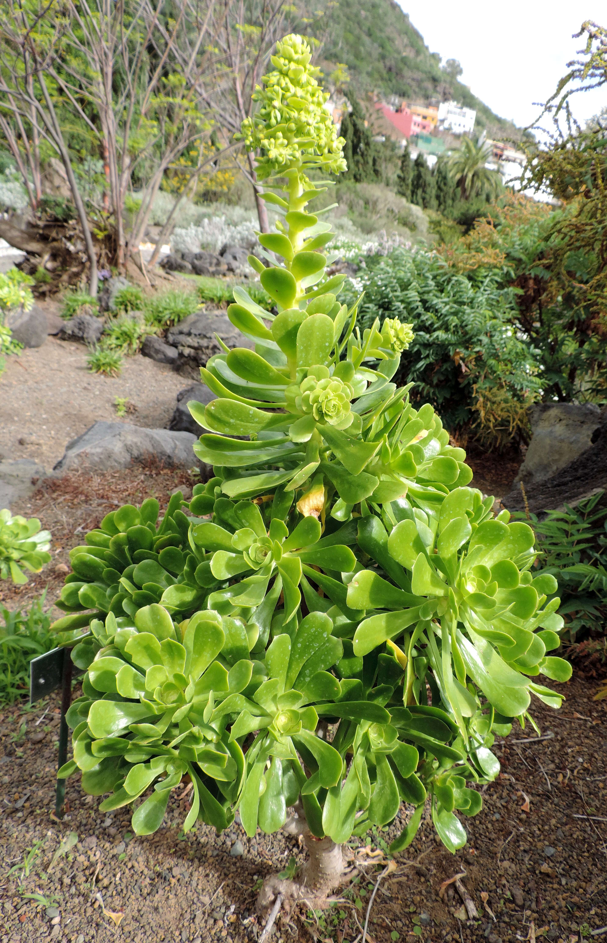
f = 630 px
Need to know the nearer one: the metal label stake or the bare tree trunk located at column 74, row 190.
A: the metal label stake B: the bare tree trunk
A

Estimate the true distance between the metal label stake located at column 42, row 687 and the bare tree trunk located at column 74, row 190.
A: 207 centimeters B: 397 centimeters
B

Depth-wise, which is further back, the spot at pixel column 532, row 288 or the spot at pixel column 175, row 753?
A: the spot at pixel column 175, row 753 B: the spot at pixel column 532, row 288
B

